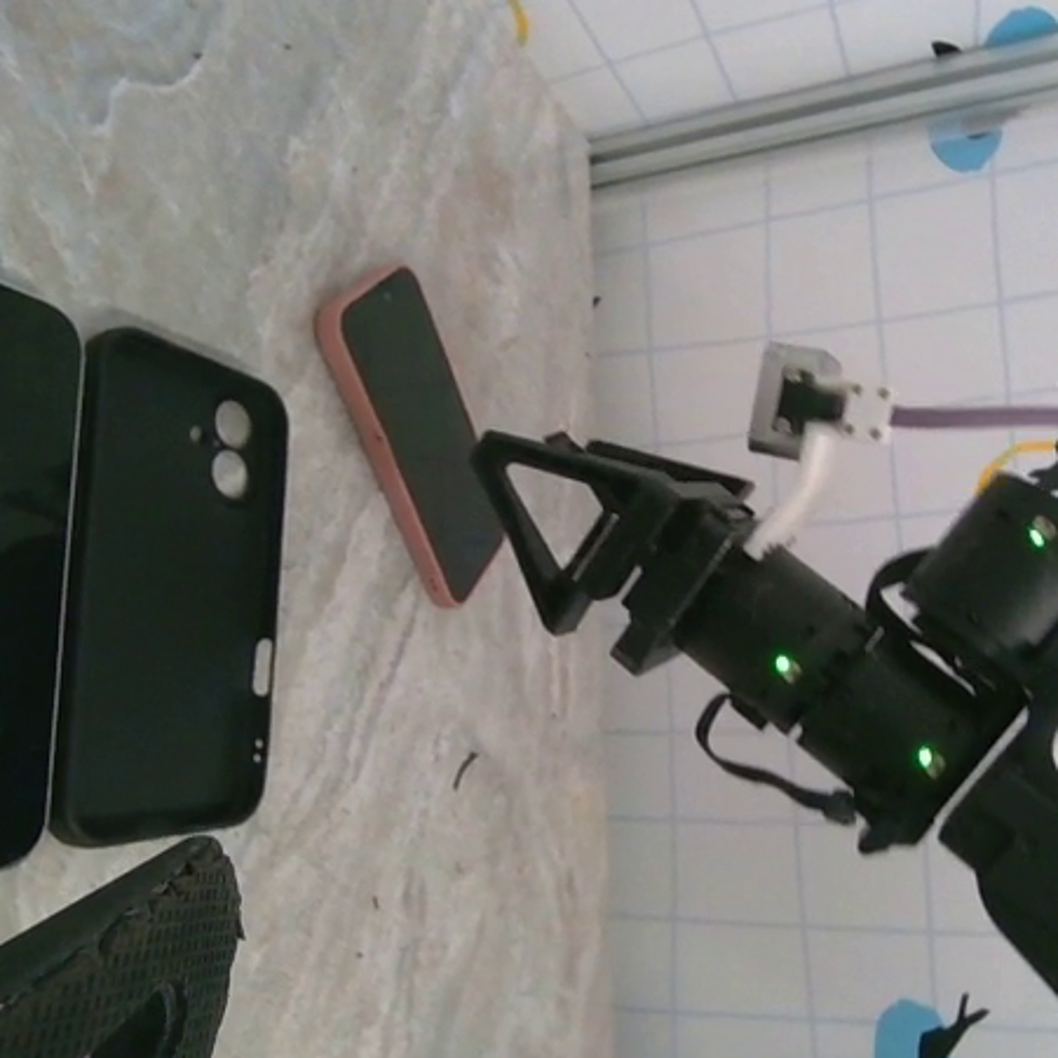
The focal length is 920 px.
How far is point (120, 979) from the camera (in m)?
0.08
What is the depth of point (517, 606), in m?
0.51
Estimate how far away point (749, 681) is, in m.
0.33
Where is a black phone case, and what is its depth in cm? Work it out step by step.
Pixel: (172, 587)
Endpoints: (155, 835), (191, 353)
Apparent span = √((191 - 155)² + (835 - 353)²) = 483 px
Physical span ≈ 15.0 cm
Depth = focal length × physical span / apparent span = 920 × 15.0 / 483 = 28.6 cm
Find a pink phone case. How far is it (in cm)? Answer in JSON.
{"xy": [329, 322], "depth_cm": 35.9}
